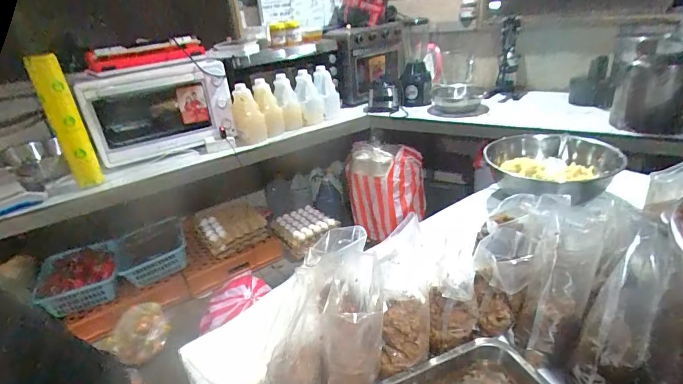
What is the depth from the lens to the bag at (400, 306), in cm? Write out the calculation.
Edges: (401, 221), (406, 369)
True size parallel to the image plane: about 21.0 cm
Size in pixels = sqrt((406 - 401)^2 + (369 - 221)^2) = 148 px
Focal length: about 390 px
Distance = focal length * true size / size in pixels = 390 * 21.0 / 148 = 55.3 cm
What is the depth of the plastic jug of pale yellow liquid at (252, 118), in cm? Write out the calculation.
Edges: (240, 83), (254, 144)
True size parallel to the image plane: about 27.9 cm
Size in pixels = sqrt((254 - 240)^2 + (144 - 83)^2) = 63 px
Distance = focal length * true size / size in pixels = 390 * 27.9 / 63 = 172.7 cm
